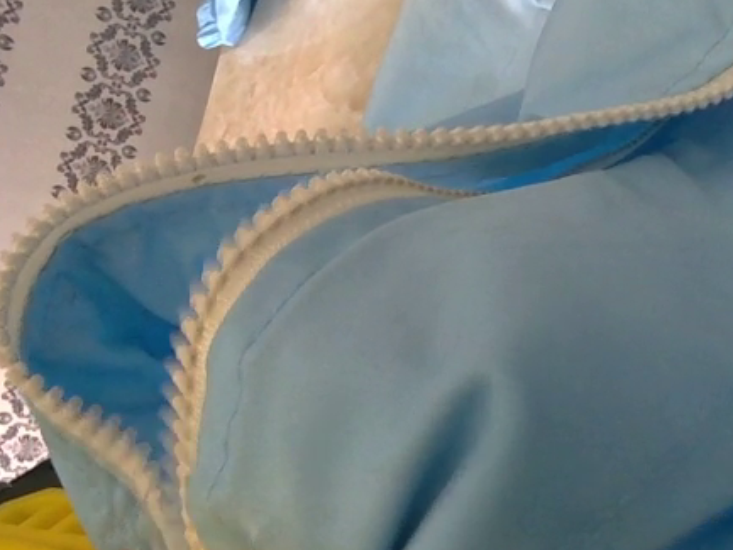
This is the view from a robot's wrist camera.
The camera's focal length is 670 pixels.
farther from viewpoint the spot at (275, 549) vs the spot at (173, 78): spot at (173, 78)
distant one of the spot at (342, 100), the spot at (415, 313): spot at (342, 100)
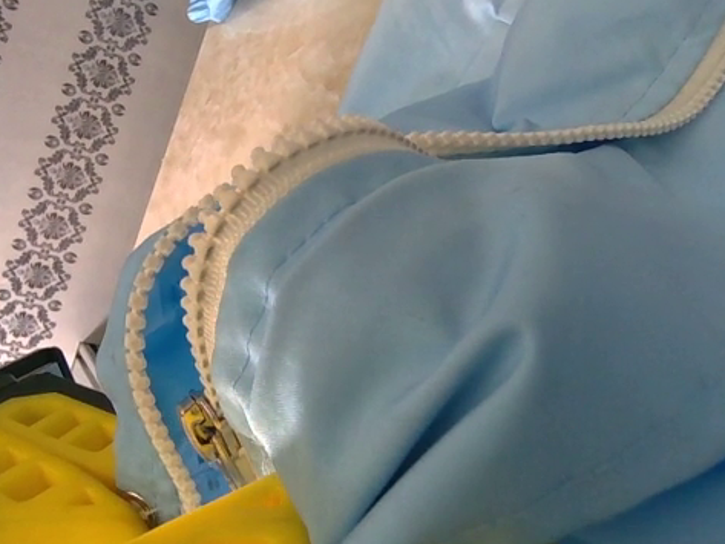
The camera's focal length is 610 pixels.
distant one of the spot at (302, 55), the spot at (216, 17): spot at (216, 17)
